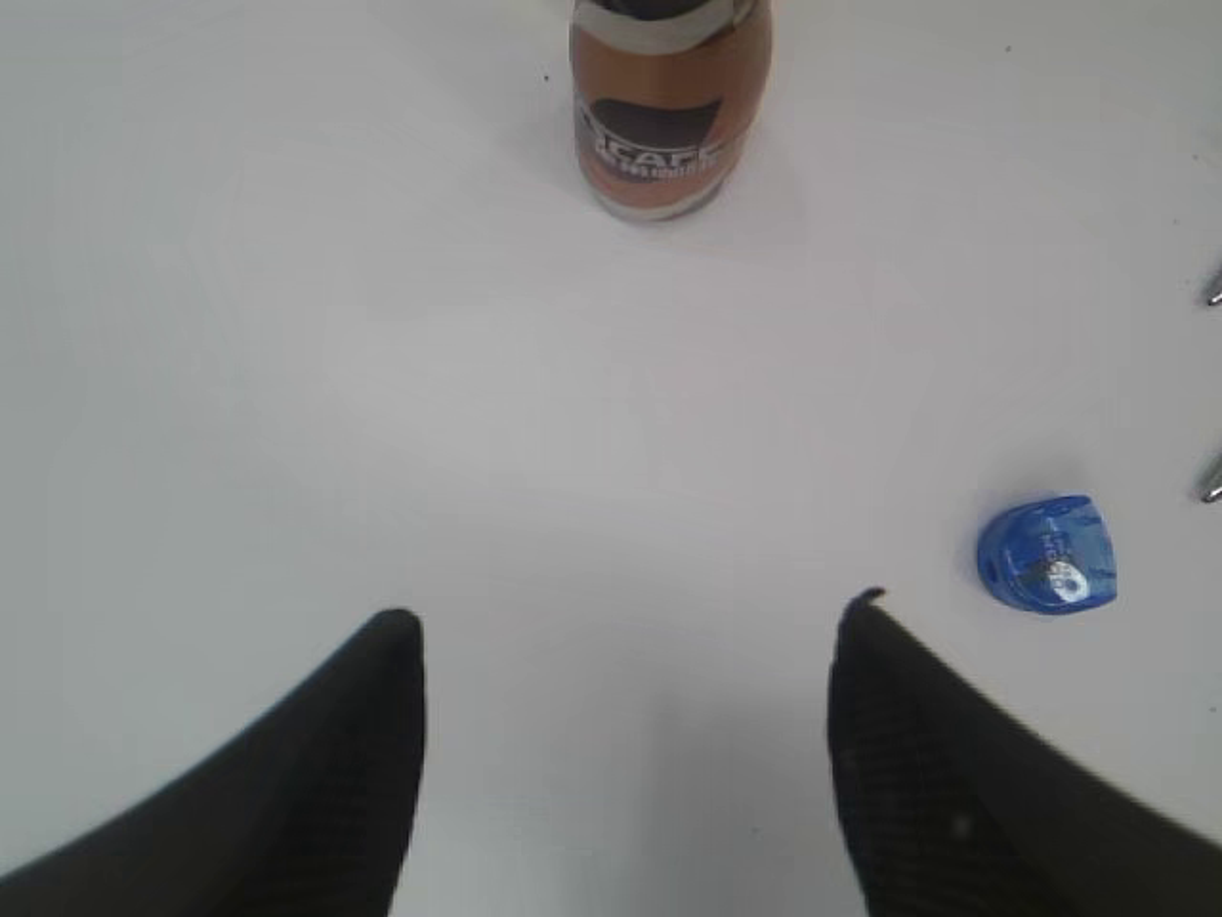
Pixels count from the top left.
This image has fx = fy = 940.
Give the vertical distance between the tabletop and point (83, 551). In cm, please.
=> about 0 cm
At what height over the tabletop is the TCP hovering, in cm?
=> about 20 cm
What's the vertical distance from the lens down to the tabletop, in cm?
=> about 33 cm
